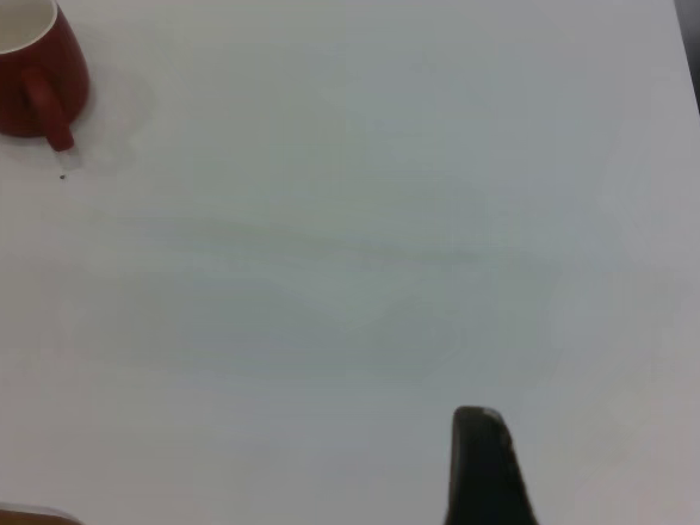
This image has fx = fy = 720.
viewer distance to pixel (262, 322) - 20 inches.
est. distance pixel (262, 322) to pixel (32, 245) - 7 inches.
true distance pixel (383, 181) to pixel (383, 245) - 2 inches.
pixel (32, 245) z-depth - 21 inches.
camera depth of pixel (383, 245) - 21 inches.
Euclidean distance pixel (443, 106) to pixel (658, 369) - 11 inches.
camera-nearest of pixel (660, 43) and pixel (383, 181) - Pixel (383, 181).
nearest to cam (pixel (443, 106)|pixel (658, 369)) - Pixel (658, 369).
